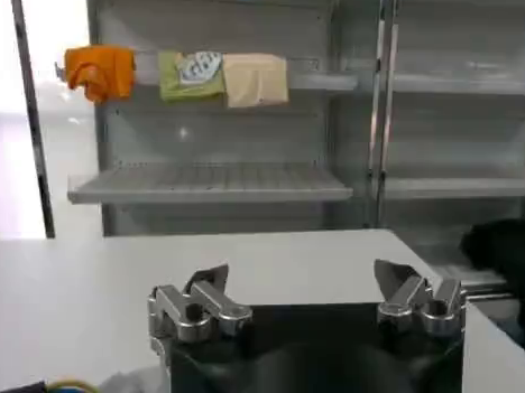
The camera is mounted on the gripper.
The range from the camera to the cloth at <100, 64> is 40 in.
The real-world width of the cloth at <100, 64> is close to 7 in.
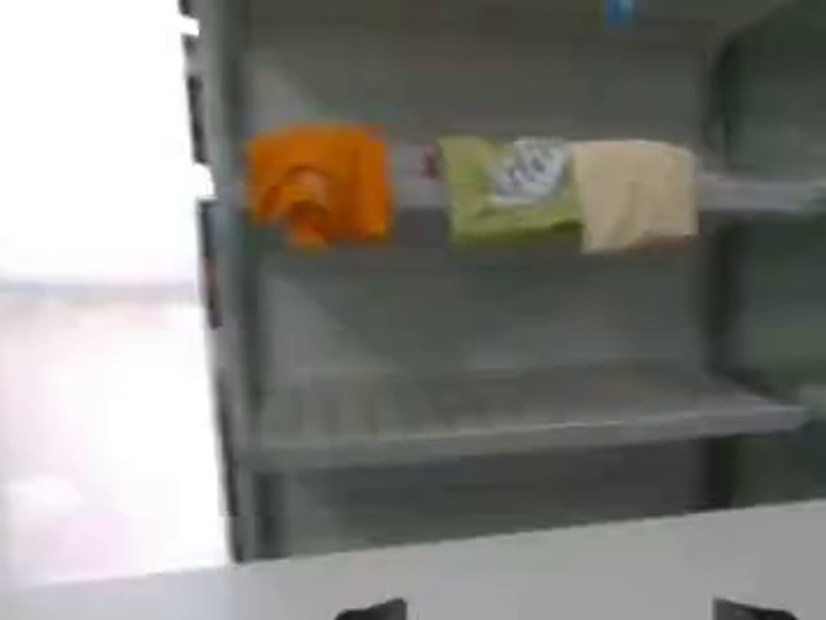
The range from the camera to the cloth at <315, 165> is 39 in.
